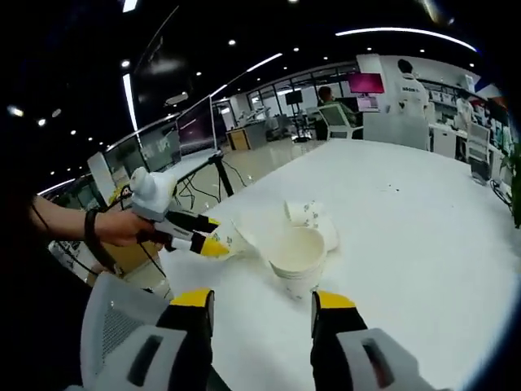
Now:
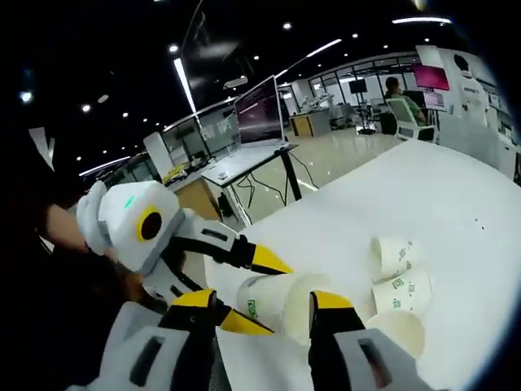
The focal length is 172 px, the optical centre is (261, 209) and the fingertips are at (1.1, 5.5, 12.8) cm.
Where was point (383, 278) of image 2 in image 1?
[293, 225]
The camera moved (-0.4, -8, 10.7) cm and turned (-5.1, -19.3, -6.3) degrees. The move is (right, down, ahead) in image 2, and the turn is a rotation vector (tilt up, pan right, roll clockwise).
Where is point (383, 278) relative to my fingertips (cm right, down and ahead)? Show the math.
Same point in image 1: (293, 225)
Lens distortion: too large to triangulate
Depth: about 18.6 cm
Right of the camera: about 17.5 cm
Down from the camera: about 9.9 cm
From the fingertips = (right, down, depth) - fingertips = (17.5, 9.9, 18.6) - (1.1, 5.5, 12.8) = (16.4, 4.4, 5.8) cm
Is that point where the fingertips would close? no
